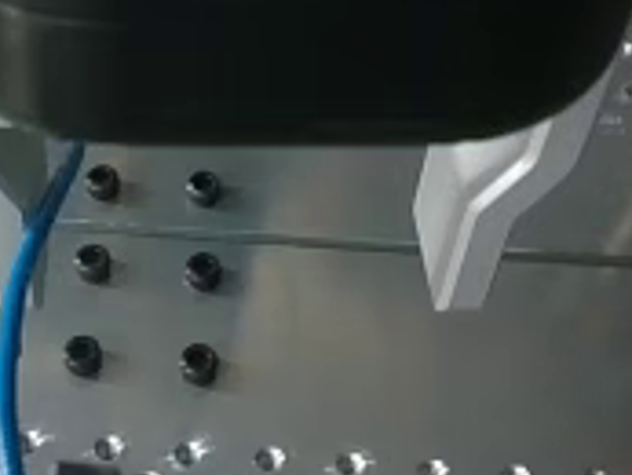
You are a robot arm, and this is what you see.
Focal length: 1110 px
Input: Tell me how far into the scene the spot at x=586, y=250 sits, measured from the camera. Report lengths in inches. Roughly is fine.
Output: 13 in
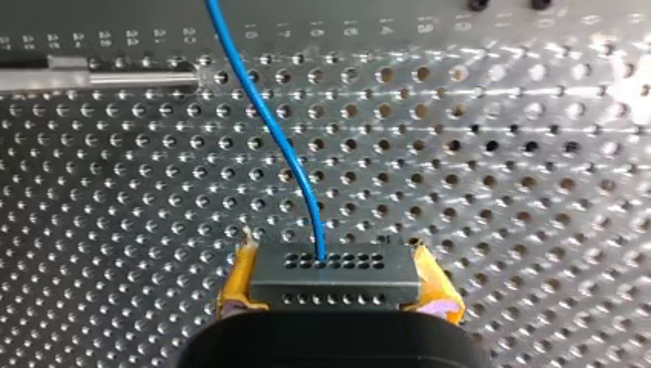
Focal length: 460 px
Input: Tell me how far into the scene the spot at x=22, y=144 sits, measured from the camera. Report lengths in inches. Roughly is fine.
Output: 13 in
